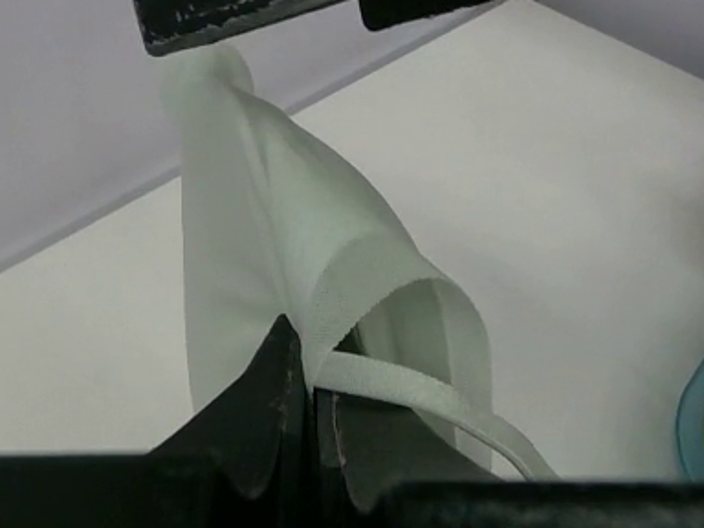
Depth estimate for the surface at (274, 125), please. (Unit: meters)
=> 0.139 m, roughly.
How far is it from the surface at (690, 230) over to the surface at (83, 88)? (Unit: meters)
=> Approximately 0.526 m.
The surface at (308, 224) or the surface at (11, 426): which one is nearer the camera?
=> The surface at (308, 224).
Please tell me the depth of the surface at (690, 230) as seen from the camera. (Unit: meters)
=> Roughly 0.598 m.
